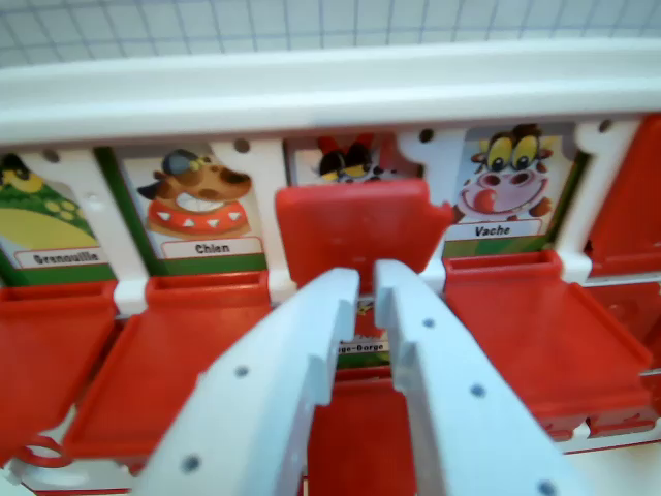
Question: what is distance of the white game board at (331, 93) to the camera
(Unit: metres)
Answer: 0.054m.

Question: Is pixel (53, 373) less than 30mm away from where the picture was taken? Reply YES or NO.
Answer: NO

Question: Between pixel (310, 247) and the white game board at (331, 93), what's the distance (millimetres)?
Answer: Somewhere around 29mm.

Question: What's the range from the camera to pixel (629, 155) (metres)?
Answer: I'd say 0.064m.

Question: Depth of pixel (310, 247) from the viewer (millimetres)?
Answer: Roughly 70mm.

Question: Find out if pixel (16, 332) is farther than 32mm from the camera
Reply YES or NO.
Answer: YES

